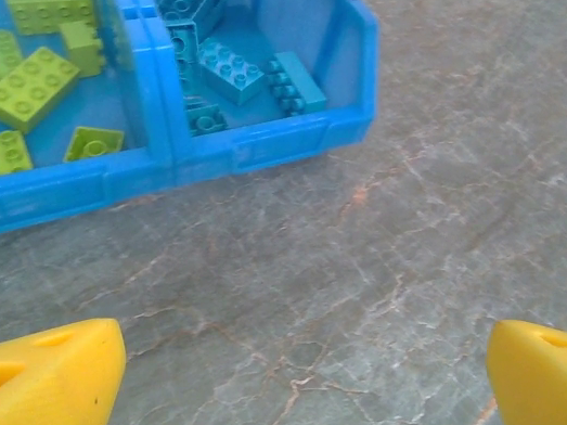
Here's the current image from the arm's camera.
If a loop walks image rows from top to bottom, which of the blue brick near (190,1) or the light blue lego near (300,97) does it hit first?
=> the blue brick
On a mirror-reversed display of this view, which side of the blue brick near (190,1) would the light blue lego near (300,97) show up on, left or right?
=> left
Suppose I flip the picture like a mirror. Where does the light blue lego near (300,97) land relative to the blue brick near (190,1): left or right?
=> left
